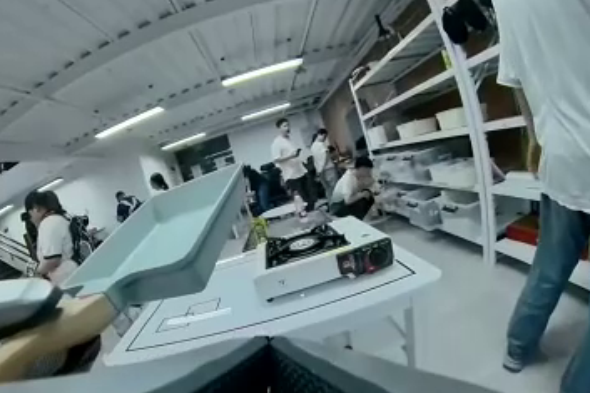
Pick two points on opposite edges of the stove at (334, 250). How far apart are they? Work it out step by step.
Actual size ≈ 31.1 cm
Edges: (257, 272), (385, 237)
Size in the image = sqrt((385 - 257)^2 + (272 - 237)^2) = 133 px
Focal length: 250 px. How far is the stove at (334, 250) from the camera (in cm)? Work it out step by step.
Distance from the camera = focal length * actual size / size in the image = 250 * 31.1 / 133 = 58.5 cm
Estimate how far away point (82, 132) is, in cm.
397.4
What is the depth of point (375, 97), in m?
3.364
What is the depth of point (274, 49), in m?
3.483
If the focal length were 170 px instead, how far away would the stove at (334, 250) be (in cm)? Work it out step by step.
Distance from the camera = focal length * actual size / size in the image = 170 * 31.1 / 133 = 39.8 cm
